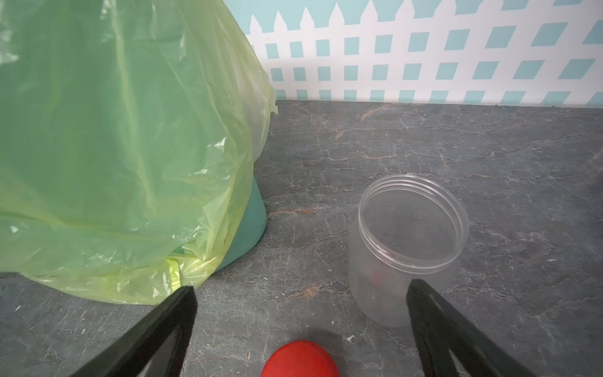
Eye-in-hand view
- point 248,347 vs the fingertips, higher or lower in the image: lower
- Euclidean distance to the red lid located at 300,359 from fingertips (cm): 11.7
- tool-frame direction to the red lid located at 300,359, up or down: down
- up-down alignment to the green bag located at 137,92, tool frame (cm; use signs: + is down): -7.8
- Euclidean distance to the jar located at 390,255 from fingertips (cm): 6.2
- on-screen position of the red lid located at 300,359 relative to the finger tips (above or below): below
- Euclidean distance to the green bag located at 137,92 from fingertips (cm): 12.6
